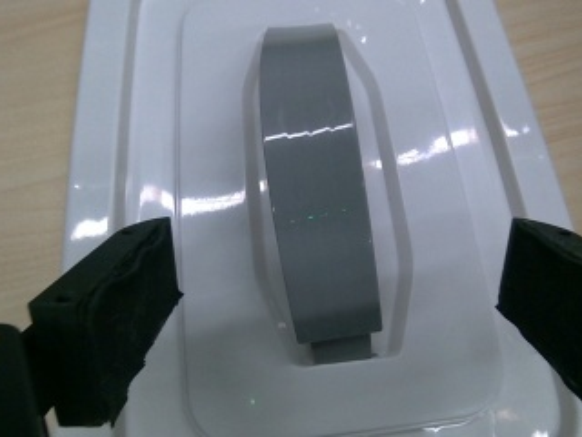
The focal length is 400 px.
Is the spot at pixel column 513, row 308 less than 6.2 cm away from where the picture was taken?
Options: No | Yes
No

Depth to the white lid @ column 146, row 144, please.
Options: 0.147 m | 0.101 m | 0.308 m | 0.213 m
0.147 m

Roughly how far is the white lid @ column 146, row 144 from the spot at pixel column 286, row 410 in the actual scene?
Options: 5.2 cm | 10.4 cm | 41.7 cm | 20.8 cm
10.4 cm

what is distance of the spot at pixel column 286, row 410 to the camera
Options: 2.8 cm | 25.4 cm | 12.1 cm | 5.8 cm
12.1 cm

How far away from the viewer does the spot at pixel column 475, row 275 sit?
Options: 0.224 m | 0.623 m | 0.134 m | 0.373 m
0.134 m

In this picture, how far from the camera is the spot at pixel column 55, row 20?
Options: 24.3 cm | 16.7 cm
16.7 cm

